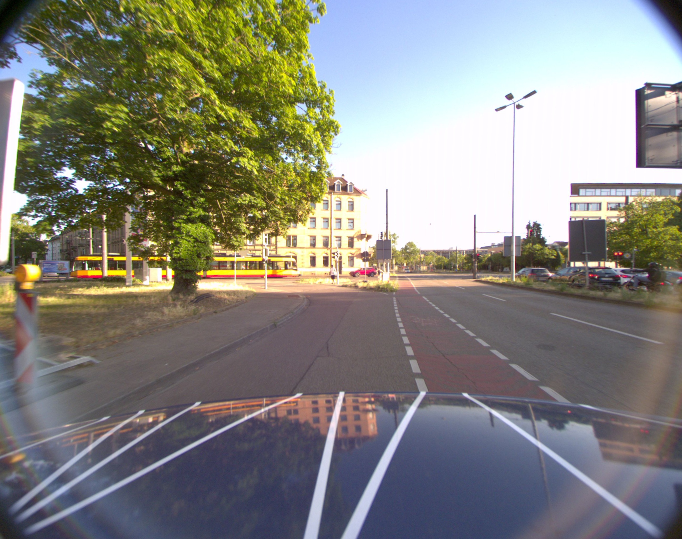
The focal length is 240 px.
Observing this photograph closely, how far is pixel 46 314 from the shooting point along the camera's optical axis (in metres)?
6.69

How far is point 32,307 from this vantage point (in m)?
7.93

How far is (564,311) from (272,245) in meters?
39.3

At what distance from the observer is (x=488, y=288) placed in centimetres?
1714

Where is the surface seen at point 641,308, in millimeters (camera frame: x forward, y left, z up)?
(8016, -10023, -1219)

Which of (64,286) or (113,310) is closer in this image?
(113,310)

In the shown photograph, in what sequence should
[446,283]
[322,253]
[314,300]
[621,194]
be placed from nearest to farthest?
[314,300] < [446,283] < [322,253] < [621,194]

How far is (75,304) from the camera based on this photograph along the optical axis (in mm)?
8613

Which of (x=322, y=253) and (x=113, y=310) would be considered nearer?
(x=113, y=310)

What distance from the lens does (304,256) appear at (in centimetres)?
4296

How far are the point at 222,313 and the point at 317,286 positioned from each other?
13.6 meters

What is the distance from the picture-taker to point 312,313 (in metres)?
9.23

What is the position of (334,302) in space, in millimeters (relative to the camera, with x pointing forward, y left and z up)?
(12264, 400, -1536)

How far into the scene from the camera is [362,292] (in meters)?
17.0

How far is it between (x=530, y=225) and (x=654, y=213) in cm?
4842

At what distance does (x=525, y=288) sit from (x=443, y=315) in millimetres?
10471

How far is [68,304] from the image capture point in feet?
27.7

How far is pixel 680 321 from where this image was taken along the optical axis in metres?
6.70

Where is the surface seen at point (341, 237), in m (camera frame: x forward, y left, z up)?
(43.57, 0.07, 6.25)

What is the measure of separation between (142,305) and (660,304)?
17436 millimetres

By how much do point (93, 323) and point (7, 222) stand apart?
314ft

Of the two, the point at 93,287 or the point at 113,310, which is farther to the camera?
the point at 93,287

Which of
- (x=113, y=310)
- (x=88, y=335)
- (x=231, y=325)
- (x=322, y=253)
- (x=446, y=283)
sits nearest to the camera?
(x=88, y=335)
